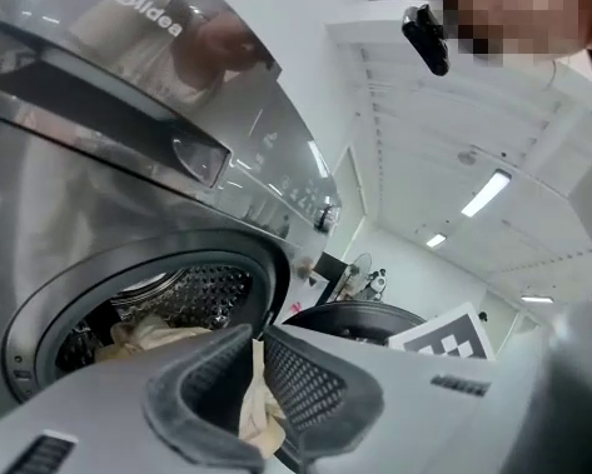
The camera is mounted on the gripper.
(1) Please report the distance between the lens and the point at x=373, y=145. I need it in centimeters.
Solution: 267cm.
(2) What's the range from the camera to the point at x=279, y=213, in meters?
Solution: 0.25m.
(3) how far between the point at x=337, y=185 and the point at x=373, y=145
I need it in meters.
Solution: 0.83m.
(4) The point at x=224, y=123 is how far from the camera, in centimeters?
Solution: 13cm.
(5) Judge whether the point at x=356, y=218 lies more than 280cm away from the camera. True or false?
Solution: True.
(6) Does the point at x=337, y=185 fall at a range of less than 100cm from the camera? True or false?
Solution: False.
